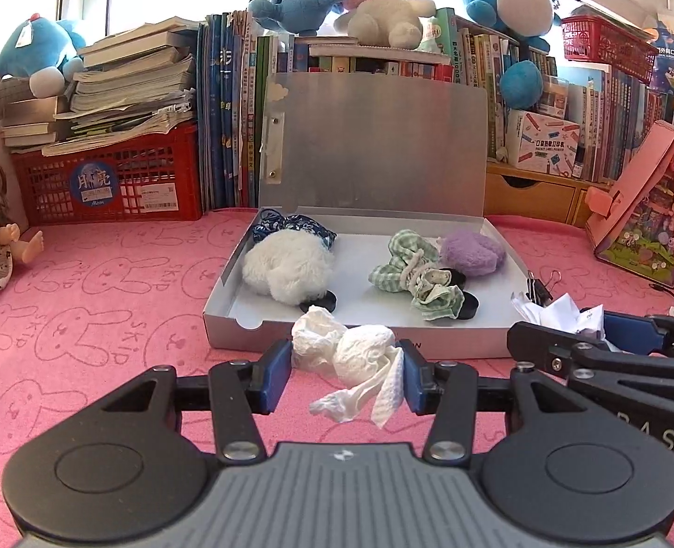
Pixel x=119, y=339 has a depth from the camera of 26.3cm.
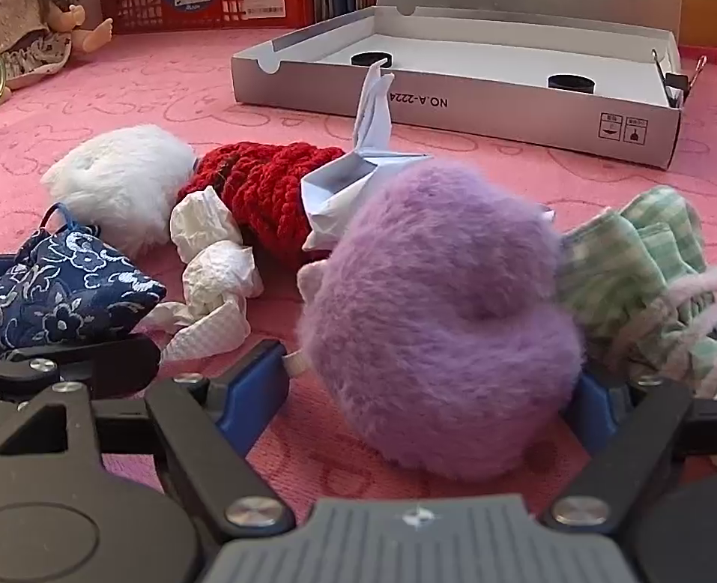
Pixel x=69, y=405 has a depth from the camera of 8.5cm.
